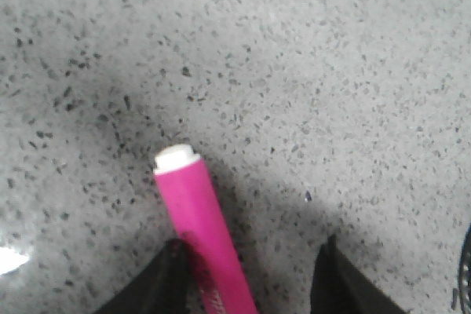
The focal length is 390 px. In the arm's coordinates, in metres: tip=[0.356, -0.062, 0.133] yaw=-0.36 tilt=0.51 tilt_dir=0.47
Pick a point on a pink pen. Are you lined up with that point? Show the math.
Pink pen: pixel (208, 239)
Where the gripper would land: (241, 265)
Offset right in the image ≈ -0.012 m
Offset up in the image ≈ 0.009 m
Image right, in the arm's axes = (cos(yaw), sin(yaw)) = (cos(-0.36), sin(-0.36)) = (0.936, -0.352)
Image up, in the arm's axes = (-sin(yaw), cos(yaw)) = (0.352, 0.936)
Move = offset right × image right + offset up × image up = -0.012 × (0.936, -0.352) + 0.009 × (0.352, 0.936) = (-0.008, 0.013) m
Target = tip + move = (0.356, -0.062) + (-0.008, 0.013) = (0.348, -0.049) m
Distance to move = √((-0.008)² + 0.013²) = 0.015 m
Lined up (within 0.02 m)? 0.015 < 0.02, so yes
